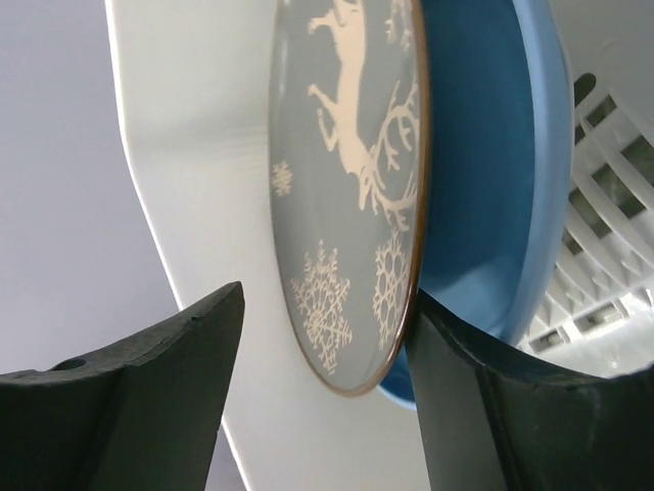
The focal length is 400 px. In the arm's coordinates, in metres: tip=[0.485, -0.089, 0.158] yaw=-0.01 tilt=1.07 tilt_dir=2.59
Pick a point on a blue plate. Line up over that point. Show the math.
Blue plate: at (475, 248)
Spot straight below the gripper: (370, 277)
Error right in the image ≈ 0.028 m
Error up in the image ≈ 0.017 m
Image right, in the arm's axes = (cos(yaw), sin(yaw)) = (cos(-0.01), sin(-0.01)) = (1.000, -0.010)
Image up, in the arm's axes = (-sin(yaw), cos(yaw)) = (0.010, 1.000)
Move = error right · image right + error up · image up = 0.028 · (1.000, -0.010) + 0.017 · (0.010, 1.000) = (0.028, 0.017) m
Target = tip + move = (0.485, -0.089) + (0.028, 0.017) = (0.513, -0.072) m
Distance to move = √(0.028² + 0.017²) = 0.033 m
Lined up already (within 0.02 m)? 0.033 ≥ 0.02, so no
